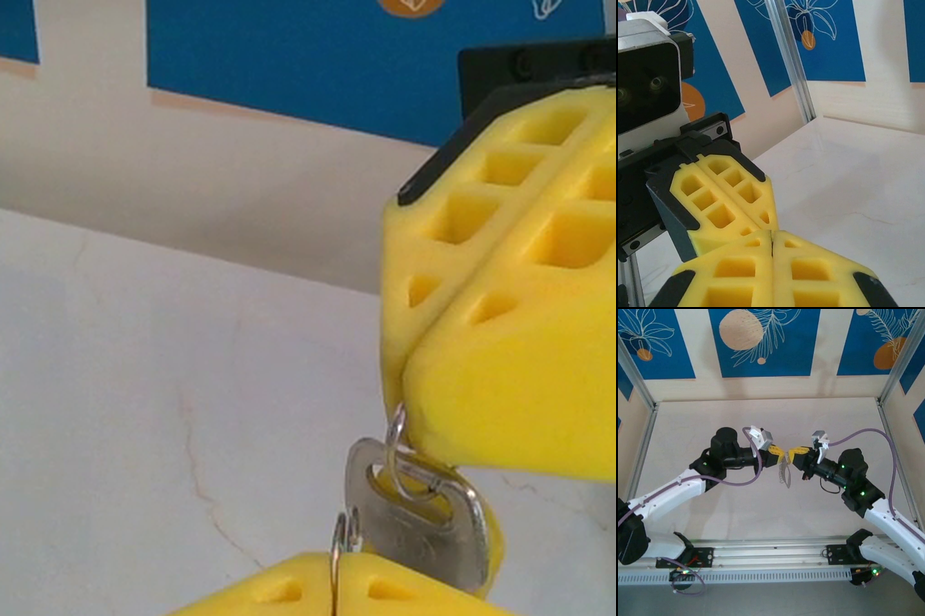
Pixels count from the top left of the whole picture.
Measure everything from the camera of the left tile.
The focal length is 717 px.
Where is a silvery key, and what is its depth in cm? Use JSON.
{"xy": [449, 529], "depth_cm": 9.6}
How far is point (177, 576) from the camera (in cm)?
41.0
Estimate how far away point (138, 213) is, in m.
0.76
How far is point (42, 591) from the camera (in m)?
0.39
